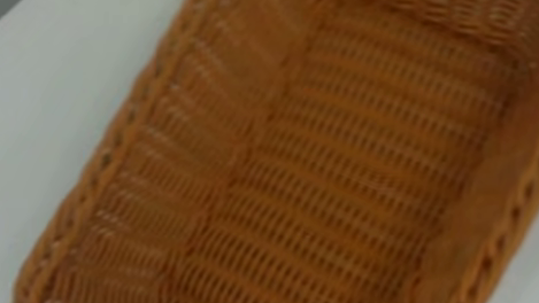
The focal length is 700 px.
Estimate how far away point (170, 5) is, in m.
0.47
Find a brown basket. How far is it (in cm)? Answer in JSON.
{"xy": [330, 160], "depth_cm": 40.8}
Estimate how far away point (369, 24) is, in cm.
42.4
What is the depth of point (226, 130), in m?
0.41
